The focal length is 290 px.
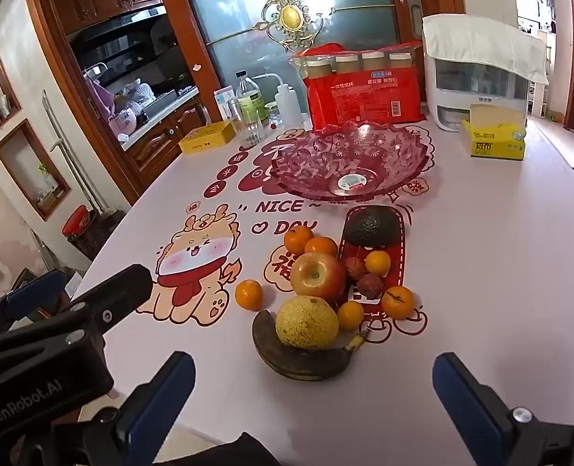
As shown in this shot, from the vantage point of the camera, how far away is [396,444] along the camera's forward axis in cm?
20.6

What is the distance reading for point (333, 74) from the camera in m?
0.607

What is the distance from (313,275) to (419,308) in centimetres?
13.6

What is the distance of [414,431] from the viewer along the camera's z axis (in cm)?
21.0

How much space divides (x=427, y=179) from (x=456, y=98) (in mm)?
241

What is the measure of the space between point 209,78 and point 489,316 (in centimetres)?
101.4

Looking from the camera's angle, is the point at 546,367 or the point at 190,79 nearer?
the point at 546,367

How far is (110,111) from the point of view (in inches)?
53.88

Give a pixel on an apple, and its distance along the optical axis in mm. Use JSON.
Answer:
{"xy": [318, 276], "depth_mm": 328}

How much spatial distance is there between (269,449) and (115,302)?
25.0 centimetres

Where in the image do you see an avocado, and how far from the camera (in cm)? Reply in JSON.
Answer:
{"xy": [371, 226], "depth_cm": 36.4}

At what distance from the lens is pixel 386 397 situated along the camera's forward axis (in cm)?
24.5

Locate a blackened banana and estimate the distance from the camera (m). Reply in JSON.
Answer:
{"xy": [304, 360], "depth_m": 0.278}

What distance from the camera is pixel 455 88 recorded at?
495 millimetres

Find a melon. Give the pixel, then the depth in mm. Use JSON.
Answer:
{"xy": [307, 322], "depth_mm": 267}

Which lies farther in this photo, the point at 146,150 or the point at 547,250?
the point at 146,150

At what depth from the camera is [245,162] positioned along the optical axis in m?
0.705

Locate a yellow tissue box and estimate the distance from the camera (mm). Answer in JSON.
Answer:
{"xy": [496, 141], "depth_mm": 442}

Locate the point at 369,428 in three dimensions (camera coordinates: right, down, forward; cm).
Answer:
(8.1, 19.7, 22.7)

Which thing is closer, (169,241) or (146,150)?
(169,241)

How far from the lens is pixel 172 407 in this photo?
0.086 metres

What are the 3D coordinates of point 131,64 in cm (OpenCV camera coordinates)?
(-132.5, -145.9, 181.6)

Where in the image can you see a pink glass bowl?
(350, 164)
